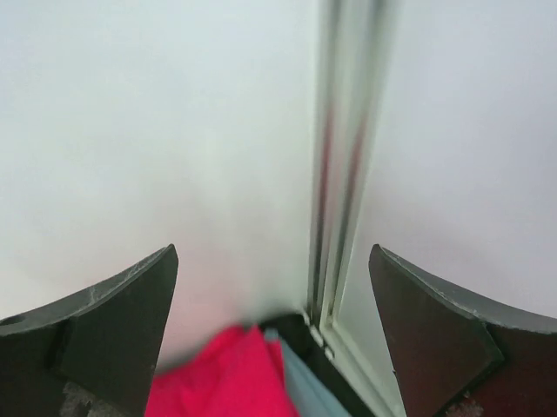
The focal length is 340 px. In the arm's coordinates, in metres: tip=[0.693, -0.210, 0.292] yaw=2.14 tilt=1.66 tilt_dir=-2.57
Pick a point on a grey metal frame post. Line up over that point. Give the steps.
Grey metal frame post: at (335, 174)
Where the gripper would land: (285, 404)
Gap right in the image ≈ 0.043 m
Gap up in the image ≈ 0.107 m
Image right, in the arm's axes = (cos(yaw), sin(yaw)) = (cos(2.14), sin(2.14)) = (-0.539, 0.842)
Image up, in the arm's axes = (-sin(yaw), cos(yaw)) = (-0.842, -0.539)
Move = gap right × image right + gap up × image up = 0.043 × (-0.539, 0.842) + 0.107 × (-0.842, -0.539) = (-0.113, -0.021) m
Target = tip + move = (0.693, -0.210) + (-0.113, -0.021) = (0.580, -0.231) m
Distance to move = √((-0.113)² + (-0.021)²) = 0.115 m
Lined up before moving (within 0.02 m)? 0.115 ≥ 0.02, so no
